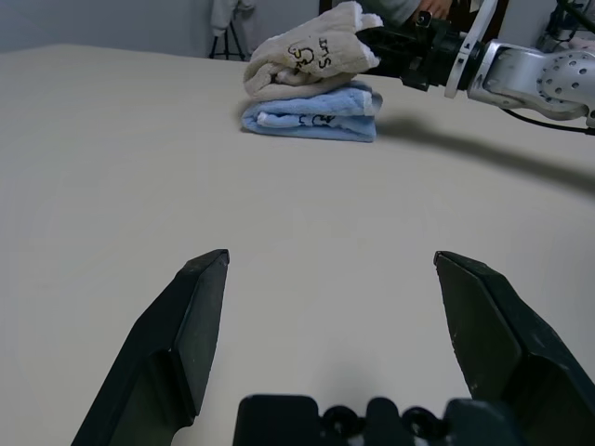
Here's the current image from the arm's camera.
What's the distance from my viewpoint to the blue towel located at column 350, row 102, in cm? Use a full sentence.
The camera sees the blue towel located at column 350, row 102 at a depth of 43.3 cm.

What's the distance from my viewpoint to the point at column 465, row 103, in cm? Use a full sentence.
The range from the camera to the point at column 465, row 103 is 60.4 cm.

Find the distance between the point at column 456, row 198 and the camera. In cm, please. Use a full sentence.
The point at column 456, row 198 lies at roughly 34.8 cm from the camera.

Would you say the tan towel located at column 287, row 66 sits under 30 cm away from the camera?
No.

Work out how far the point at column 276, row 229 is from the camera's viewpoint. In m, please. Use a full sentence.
In this image, the depth of the point at column 276, row 229 is roughly 0.300 m.

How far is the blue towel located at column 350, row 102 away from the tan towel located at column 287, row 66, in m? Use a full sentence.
The real-world distance between the blue towel located at column 350, row 102 and the tan towel located at column 287, row 66 is approximately 0.087 m.

